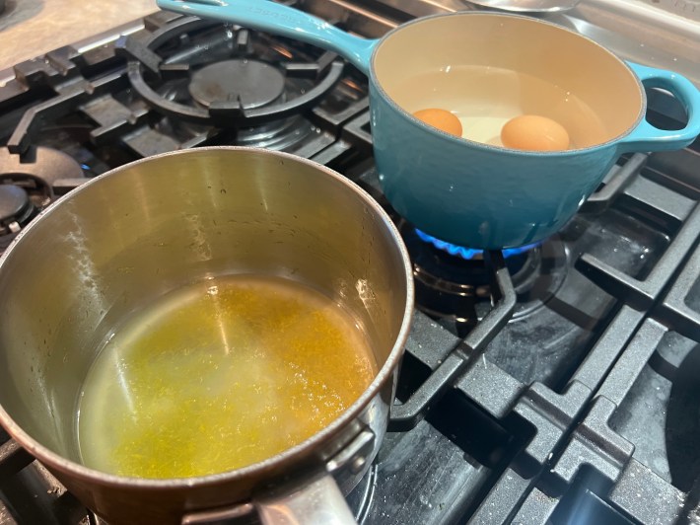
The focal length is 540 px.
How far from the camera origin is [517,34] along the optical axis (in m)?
0.54

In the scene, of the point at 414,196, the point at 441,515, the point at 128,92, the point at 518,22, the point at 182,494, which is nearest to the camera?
the point at 182,494

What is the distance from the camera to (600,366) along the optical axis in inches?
16.1

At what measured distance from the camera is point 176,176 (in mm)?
423

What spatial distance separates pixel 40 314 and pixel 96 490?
19 centimetres

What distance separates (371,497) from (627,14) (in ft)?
2.07

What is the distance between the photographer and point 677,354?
469mm

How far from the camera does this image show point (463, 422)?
0.42 m

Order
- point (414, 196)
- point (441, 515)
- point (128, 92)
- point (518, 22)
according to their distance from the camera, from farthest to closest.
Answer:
1. point (128, 92)
2. point (518, 22)
3. point (414, 196)
4. point (441, 515)

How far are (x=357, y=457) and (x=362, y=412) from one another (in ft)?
0.10

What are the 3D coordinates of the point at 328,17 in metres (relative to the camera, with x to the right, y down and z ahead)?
(-0.03, -0.33, 0.73)

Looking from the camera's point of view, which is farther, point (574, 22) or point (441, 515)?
point (574, 22)

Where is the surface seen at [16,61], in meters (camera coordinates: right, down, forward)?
(-0.42, -0.25, 0.68)

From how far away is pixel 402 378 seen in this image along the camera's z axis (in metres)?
0.44

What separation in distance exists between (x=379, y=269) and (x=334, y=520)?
198 mm

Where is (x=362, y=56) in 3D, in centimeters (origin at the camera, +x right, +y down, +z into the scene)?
(1, -19, 49)

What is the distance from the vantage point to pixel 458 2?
0.69 meters

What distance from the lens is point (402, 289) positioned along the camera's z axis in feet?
1.02

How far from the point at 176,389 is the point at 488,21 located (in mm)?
443

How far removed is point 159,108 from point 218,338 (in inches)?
10.0

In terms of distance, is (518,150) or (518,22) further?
(518,22)

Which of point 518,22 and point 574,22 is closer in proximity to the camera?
point 518,22

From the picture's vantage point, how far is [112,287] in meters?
0.47
